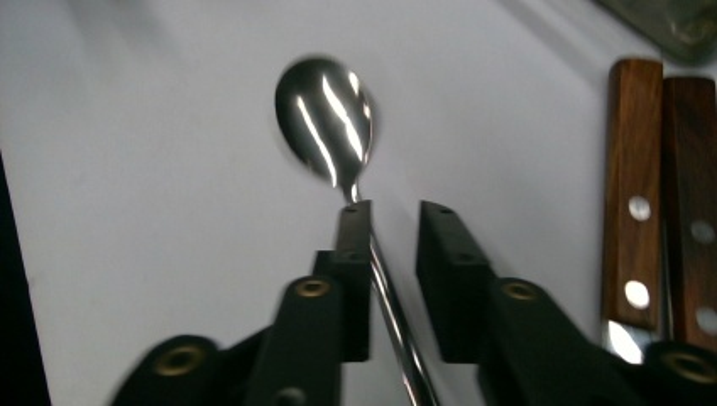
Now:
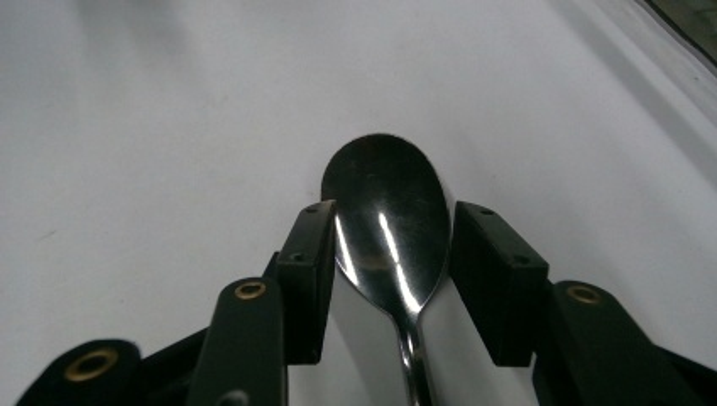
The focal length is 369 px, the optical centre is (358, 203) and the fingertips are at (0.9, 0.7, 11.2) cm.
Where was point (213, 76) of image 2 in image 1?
[187, 48]
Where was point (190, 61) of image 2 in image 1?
[166, 39]
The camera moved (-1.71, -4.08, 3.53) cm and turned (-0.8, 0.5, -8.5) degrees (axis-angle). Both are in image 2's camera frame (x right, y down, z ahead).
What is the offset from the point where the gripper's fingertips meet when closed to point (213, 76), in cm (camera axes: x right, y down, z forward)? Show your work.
Same point in image 1: (187, 48)
Lens distortion: small
Corrected for the turn = (187, 48) rotated by (0.8, -0.5, 8.5) degrees = (207, 17)
Parallax in y = 17 − 76 = -59 px
Pixels from centre = 17 − 203 = -186 px
Depth = (focal length × move down − pixels from centre × move ahead) ÷ parallax = (369 × (-4.08) − (-186) × 3.53) ÷ (-59) = (-1505.52 − (-656.58)) ÷ (-59) = -848.94 ÷ (-59) = 14.4 cm
Right of the camera = (x − centre x) × depth ÷ focal length = (213 − 358) × 14.4 ÷ 369 = -5.7 cm
Down from the camera = (y − centre y) × depth ÷ focal length = (76 − 203) × 14.4 ÷ 369 = -5.0 cm
From the fingertips = (right, down, depth) − fingertips = (-5.7, -5.0, 14.4) − (0.9, 0.7, 11.2) = (-6.6, -5.7, 3.2) cm
If I closed now, would that point be between the fingertips? no
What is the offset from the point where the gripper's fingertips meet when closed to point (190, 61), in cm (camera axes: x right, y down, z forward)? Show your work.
Same point in image 1: (166, 39)
Lens distortion: small
Corrected for the turn = (166, 39) rotated by (0.8, -0.5, 8.5) degrees = (188, 5)
Parallax in y = 5 − 61 = -56 px
Pixels from centre = 5 − 203 = -198 px
Depth = (focal length × move down − pixels from centre × move ahead) ÷ parallax = (369 × (-4.08) − (-198) × 3.53) ÷ (-56) = (-1505.52 − (-698.94)) ÷ (-56) = -806.58 ÷ (-56) = 14.4 cm
Right of the camera = (x − centre x) × depth ÷ focal length = (190 − 358) × 14.4 ÷ 369 = -6.6 cm
Down from the camera = (y − centre y) × depth ÷ focal length = (61 − 203) × 14.4 ÷ 369 = -5.5 cm
From the fingertips = (right, down, depth) − fingertips = (-6.6, -5.5, 14.4) − (0.9, 0.7, 11.2) = (-7.5, -6.2, 3.2) cm
If I closed now, would that point be between the fingertips? no
